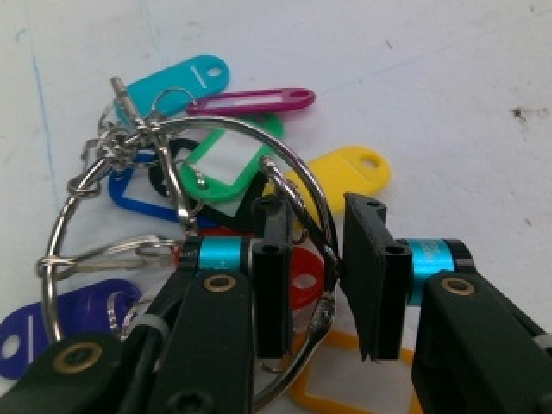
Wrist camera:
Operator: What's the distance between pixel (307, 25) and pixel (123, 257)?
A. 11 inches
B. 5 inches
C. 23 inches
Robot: B
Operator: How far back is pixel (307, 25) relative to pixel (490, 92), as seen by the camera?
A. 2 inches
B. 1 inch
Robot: B
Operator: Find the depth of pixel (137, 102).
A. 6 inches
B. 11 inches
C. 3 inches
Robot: A
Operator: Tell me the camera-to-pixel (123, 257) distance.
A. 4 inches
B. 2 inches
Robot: A
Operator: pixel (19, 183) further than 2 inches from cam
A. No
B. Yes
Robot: B
